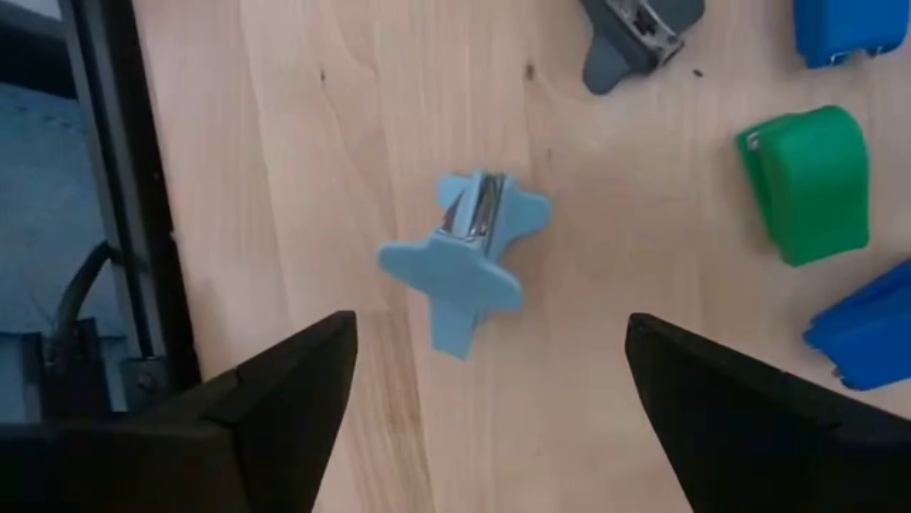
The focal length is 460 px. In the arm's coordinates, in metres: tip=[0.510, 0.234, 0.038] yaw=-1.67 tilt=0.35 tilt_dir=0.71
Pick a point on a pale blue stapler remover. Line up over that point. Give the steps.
Pale blue stapler remover: at (444, 264)
Where the gripper would land: (522, 297)
Offset right in the image ≈ -0.014 m
Offset up in the image ≈ 0.017 m
Image right, in the arm's axes = (cos(yaw), sin(yaw)) = (cos(-1.67), sin(-1.67)) = (-0.099, -0.995)
Image up, in the arm's axes = (-sin(yaw), cos(yaw)) = (0.995, -0.099)
Move = offset right * image right + offset up * image up = -0.014 * (-0.099, -0.995) + 0.017 * (0.995, -0.099) = (0.018, 0.012) m
Target = tip + move = (0.510, 0.234) + (0.018, 0.012) = (0.528, 0.246) m
Length of the move = sqrt(0.018^2 + 0.012^2) = 0.022 m
Lined up already (within 0.02 m)? 0.022 >= 0.02, so no
